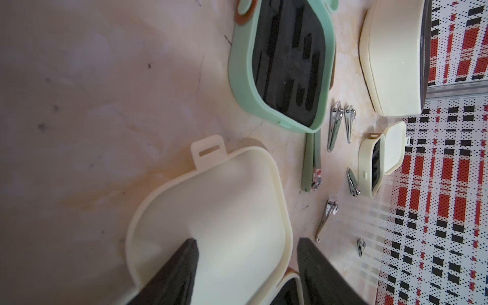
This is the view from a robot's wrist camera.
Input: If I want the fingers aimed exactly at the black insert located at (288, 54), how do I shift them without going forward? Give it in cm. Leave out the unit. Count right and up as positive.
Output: (3.5, 9.1)
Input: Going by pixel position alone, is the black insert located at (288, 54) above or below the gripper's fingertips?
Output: above
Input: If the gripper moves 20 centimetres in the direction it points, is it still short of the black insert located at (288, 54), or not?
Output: nope
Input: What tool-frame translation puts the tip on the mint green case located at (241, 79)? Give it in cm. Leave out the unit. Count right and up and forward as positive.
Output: (-0.2, 7.7, 4.8)
